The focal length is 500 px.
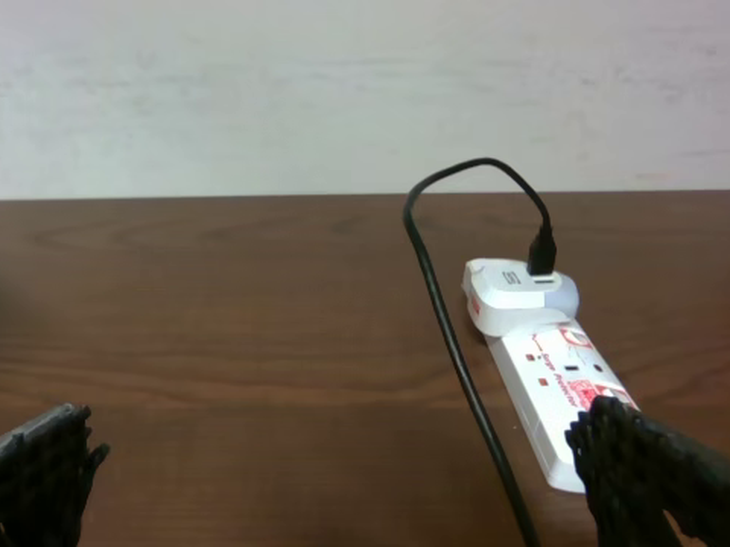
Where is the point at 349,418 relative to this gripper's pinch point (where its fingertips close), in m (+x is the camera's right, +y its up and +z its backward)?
(-0.002, -0.057, -0.217)

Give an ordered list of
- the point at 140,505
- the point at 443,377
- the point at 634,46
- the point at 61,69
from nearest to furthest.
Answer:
the point at 140,505 → the point at 443,377 → the point at 61,69 → the point at 634,46

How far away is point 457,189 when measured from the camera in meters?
0.617

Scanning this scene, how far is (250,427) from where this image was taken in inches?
11.98

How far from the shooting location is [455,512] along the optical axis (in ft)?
0.854

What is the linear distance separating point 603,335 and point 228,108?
0.435m

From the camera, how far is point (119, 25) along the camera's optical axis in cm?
49.1

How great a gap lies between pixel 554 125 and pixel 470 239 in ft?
0.642

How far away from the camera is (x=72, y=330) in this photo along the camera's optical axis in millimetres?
384

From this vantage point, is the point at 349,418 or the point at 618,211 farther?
the point at 618,211

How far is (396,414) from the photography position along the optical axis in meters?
0.315

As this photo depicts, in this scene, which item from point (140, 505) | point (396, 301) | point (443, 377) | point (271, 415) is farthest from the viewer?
point (396, 301)

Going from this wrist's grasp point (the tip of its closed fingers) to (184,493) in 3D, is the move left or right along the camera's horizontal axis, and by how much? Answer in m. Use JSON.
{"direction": "left", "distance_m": 0.091}

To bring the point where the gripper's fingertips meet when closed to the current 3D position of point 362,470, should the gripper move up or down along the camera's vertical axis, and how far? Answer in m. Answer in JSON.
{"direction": "down", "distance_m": 0.077}

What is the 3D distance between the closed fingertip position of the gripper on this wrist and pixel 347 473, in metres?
0.199

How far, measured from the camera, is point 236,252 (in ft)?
1.608

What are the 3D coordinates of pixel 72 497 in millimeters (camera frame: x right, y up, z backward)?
(-54, -41, -86)

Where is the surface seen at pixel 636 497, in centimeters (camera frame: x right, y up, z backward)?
(4.1, -3.4, -7.7)

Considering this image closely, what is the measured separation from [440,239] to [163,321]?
10.84 inches

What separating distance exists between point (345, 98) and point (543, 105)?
0.224 metres

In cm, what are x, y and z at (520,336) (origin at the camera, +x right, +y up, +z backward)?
(10.4, -4.3, -34.3)

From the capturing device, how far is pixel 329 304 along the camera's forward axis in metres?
0.414

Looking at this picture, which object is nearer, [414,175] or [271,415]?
[271,415]

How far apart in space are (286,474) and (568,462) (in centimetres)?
15.1

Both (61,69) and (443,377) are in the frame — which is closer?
(443,377)

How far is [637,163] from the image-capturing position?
618 mm

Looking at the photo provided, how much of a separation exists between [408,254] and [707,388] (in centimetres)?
25.0
